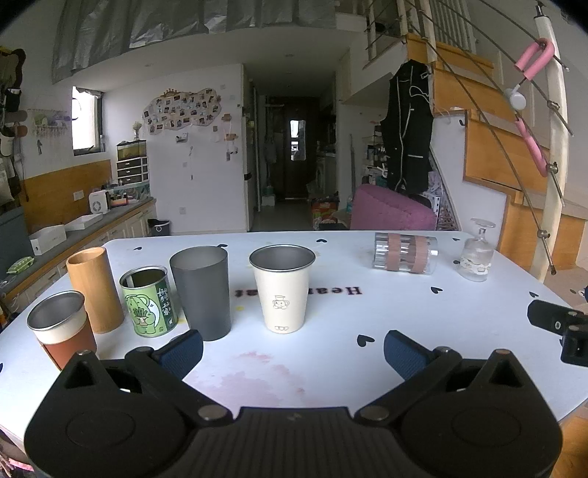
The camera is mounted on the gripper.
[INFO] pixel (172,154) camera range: 253.8 cm
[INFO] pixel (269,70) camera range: 247.6 cm
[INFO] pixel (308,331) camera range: 35.3 cm
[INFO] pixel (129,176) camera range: 245.2 cm
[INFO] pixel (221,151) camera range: 257.2 cm
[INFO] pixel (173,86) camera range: 221.6 cm
